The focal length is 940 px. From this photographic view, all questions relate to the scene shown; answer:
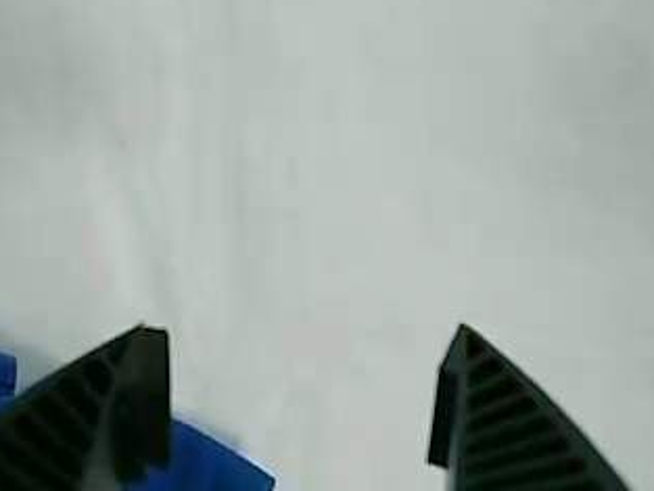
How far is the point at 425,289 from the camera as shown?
208 mm

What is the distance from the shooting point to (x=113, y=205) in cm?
20.1

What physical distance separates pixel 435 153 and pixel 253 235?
0.138ft

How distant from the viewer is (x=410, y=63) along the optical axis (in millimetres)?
196

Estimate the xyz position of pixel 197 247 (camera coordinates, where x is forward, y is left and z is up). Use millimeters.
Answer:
(204, 28, 0)

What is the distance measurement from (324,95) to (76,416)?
107mm

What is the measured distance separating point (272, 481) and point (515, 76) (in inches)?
3.94

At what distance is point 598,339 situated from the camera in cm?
21.2

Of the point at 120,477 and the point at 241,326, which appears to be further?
the point at 241,326

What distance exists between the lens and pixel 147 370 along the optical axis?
0.396 ft

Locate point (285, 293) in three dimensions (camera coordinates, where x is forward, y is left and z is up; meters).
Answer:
(0.207, 0.009, -0.011)

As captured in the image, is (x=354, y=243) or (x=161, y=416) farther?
(x=354, y=243)

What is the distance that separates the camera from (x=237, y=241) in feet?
0.669

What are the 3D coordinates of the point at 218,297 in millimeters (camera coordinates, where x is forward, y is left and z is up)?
(207, 24, -12)

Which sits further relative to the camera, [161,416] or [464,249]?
[464,249]

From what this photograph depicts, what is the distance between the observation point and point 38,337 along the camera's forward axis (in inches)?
8.18

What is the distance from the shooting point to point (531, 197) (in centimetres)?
20.4

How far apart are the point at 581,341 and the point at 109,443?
0.129m

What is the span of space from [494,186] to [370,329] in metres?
0.040

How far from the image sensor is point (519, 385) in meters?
0.116
